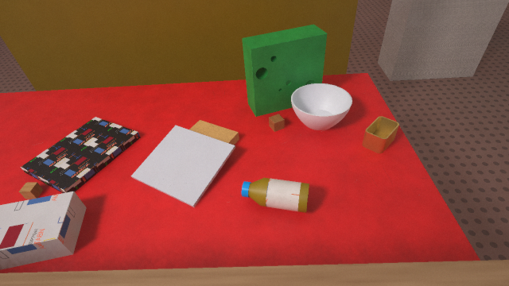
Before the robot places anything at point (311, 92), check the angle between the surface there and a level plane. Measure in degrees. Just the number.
70
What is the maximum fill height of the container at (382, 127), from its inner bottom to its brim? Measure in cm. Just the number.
4.1
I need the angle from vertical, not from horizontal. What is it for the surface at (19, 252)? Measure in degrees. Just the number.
0
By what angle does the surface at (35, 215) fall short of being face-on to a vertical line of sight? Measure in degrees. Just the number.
0
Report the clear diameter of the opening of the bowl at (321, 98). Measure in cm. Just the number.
14.0
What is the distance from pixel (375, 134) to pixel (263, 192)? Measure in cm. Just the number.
34.0
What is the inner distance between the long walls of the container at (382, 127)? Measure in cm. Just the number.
4.4
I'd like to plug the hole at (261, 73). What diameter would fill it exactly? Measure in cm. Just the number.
3.1
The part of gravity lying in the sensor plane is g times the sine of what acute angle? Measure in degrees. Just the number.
49
